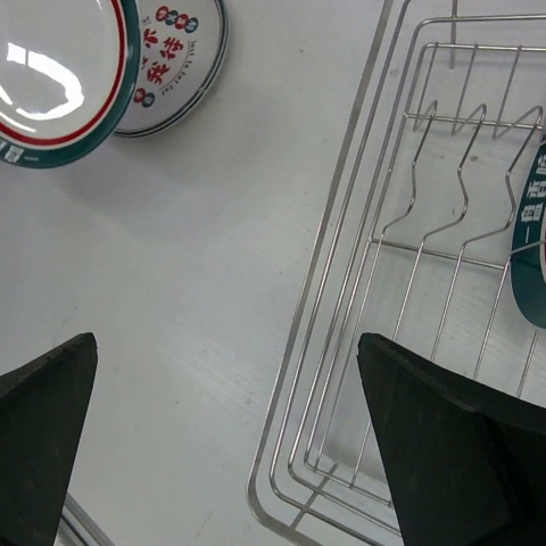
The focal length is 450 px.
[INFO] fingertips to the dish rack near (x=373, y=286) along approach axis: 164 mm
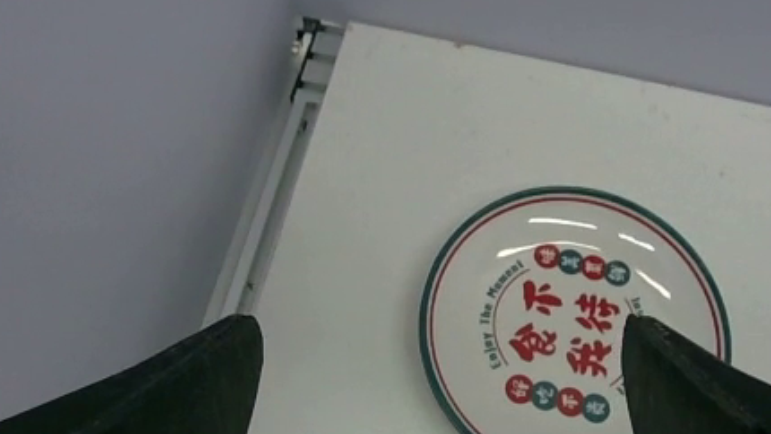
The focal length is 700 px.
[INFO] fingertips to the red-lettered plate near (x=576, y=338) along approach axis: 164 mm
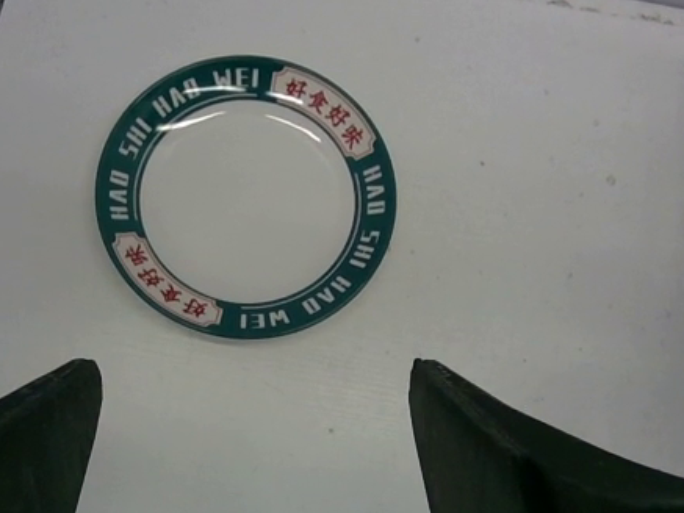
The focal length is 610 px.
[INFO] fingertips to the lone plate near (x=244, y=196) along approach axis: 238 mm
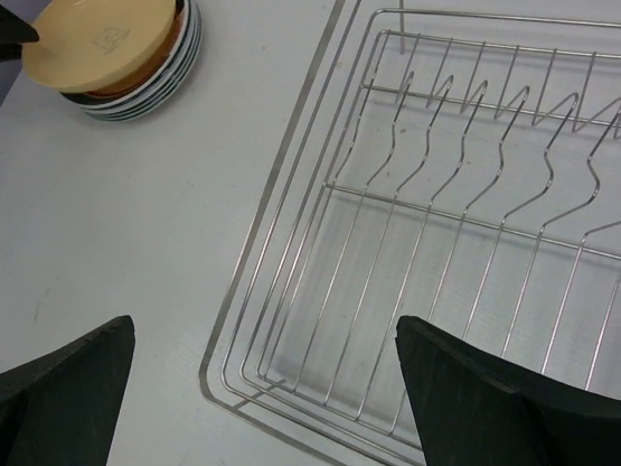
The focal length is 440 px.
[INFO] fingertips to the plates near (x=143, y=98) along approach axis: 394 mm
